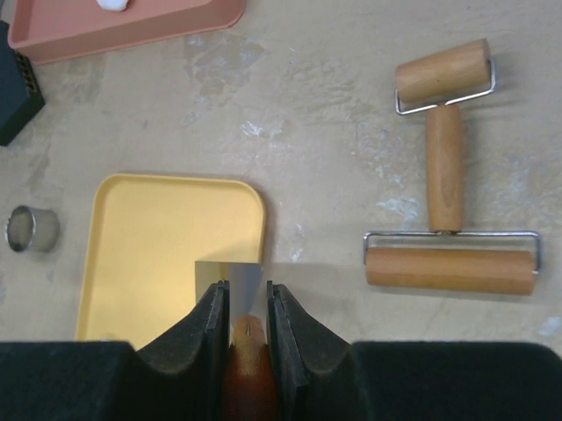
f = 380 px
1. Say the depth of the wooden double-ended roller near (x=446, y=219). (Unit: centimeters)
27 cm
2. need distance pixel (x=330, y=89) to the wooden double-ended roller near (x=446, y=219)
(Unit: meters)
0.15 m
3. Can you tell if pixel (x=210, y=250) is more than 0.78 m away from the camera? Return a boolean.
False
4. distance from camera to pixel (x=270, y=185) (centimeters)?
36 cm
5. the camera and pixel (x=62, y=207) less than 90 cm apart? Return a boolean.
True
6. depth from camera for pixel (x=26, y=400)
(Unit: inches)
1 in
